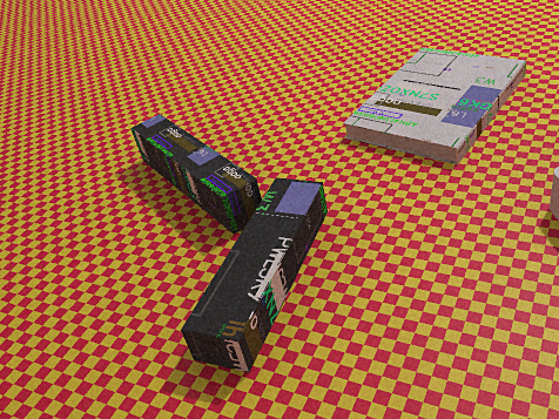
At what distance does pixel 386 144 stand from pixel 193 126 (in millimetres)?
248

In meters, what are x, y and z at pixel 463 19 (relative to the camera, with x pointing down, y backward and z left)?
(-0.270, -0.834, -0.261)

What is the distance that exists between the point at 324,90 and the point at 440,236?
0.30 metres

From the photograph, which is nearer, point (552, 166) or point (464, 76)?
point (552, 166)

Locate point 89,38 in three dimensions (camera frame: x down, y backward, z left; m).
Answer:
(-0.296, -1.040, 0.328)

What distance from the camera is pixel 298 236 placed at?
0.50m

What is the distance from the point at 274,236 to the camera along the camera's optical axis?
48.9 centimetres

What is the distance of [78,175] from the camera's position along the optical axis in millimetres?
692

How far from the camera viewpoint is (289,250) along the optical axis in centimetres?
48.0

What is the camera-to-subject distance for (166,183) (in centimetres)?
64.6

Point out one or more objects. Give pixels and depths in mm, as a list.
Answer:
- book [437,103]: 635 mm
- box [199,171]: 569 mm

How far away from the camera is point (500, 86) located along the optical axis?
640mm

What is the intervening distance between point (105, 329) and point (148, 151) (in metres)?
0.23

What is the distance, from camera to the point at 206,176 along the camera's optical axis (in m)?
0.56

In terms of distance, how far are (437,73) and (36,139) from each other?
1.675ft

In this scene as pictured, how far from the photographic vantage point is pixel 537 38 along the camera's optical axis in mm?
752

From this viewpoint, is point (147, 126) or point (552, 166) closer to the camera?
point (552, 166)
